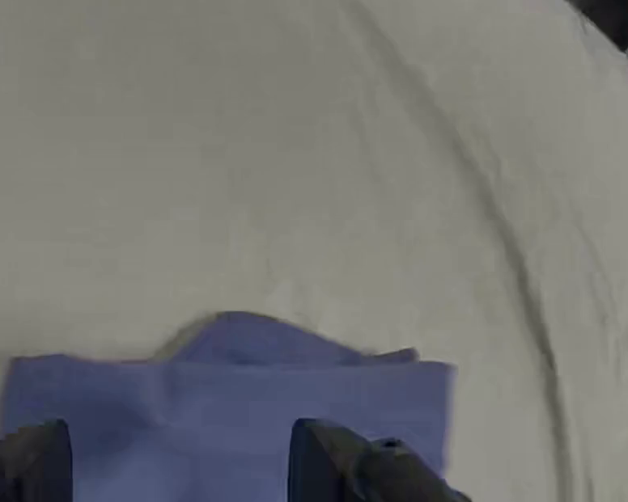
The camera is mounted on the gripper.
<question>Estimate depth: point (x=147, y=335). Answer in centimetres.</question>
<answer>23.3 centimetres.</answer>
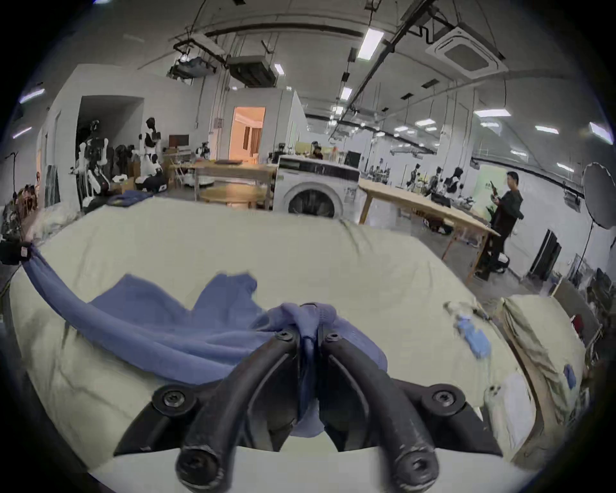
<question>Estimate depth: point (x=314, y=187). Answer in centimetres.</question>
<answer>124.7 centimetres.</answer>
